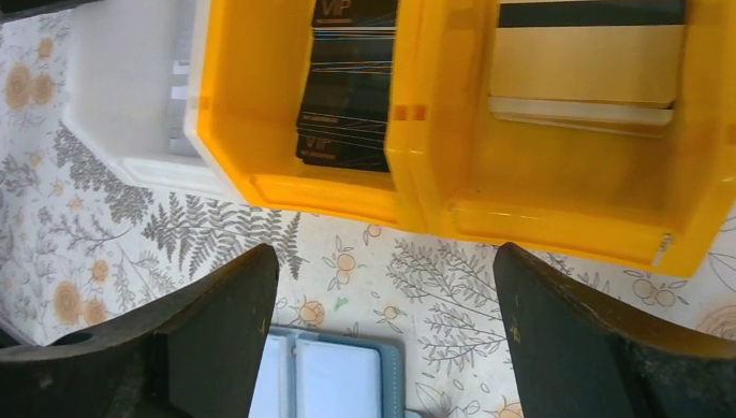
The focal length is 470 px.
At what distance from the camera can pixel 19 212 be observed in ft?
1.531

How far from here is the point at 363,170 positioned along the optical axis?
0.909 feet

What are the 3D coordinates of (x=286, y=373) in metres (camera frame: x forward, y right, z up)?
(0.312, -0.053, -0.109)

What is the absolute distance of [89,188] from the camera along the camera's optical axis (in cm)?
41.8

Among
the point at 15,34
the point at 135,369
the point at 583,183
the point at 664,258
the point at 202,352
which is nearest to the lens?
the point at 135,369

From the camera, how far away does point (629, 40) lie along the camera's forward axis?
0.213m

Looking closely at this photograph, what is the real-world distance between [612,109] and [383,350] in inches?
7.26

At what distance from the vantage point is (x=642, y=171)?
22.4 cm

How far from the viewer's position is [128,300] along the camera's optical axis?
0.397 metres

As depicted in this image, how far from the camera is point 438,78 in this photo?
0.653 ft

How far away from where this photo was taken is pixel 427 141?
0.652 feet

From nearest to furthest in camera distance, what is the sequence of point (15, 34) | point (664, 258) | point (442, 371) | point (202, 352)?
point (202, 352) < point (664, 258) < point (442, 371) < point (15, 34)

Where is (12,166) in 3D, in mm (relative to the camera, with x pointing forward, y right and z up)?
(472, -354, 43)

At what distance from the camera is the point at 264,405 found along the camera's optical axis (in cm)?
31.9

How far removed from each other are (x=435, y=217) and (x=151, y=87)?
0.249 m

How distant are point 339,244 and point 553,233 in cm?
13.9

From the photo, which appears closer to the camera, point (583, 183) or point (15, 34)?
point (583, 183)

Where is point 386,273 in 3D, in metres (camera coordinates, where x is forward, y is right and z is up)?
(0.290, 0.012, -0.040)

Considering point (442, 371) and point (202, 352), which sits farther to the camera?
point (442, 371)

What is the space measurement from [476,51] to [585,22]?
54mm

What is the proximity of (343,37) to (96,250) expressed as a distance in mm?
294

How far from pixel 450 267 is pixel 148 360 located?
21.5cm
